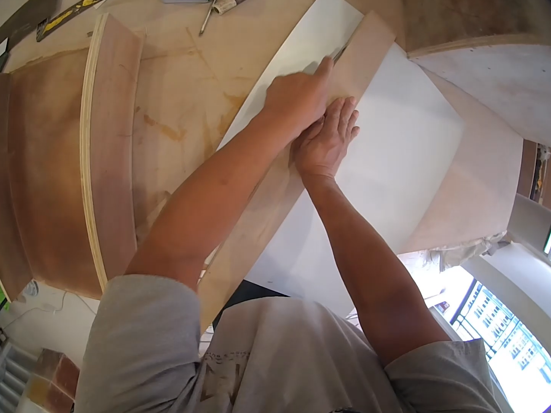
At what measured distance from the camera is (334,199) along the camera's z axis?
1.125 ft

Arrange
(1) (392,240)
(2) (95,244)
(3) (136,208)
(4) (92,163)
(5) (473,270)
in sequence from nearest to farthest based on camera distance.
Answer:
(4) (92,163) → (2) (95,244) → (3) (136,208) → (1) (392,240) → (5) (473,270)

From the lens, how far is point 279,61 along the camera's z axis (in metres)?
0.358

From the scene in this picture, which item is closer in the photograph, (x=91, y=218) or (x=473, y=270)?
(x=91, y=218)

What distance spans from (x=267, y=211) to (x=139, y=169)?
0.259 meters

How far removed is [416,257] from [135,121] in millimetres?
2082

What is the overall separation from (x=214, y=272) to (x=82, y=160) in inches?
13.25

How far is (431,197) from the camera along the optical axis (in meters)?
0.507

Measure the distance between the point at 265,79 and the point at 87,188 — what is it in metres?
0.332

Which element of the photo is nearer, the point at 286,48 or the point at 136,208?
the point at 286,48

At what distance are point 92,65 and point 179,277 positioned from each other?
0.289 metres

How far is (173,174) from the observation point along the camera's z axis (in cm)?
40.4

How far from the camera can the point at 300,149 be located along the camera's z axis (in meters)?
0.391

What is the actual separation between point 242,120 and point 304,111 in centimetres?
12.4

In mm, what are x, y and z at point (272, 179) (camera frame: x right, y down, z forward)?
(-6, -48, 420)

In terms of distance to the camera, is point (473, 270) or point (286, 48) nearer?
point (286, 48)

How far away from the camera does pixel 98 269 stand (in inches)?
10.69

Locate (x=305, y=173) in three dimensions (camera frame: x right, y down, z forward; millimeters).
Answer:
(50, -54, 385)

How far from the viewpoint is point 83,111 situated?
0.201 metres

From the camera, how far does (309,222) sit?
49.6 cm

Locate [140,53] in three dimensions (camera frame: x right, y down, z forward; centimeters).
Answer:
(-23.5, -27.8, 30.1)

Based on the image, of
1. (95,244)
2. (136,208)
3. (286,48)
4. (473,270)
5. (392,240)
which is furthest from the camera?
(473,270)

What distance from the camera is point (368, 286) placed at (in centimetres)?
26.3
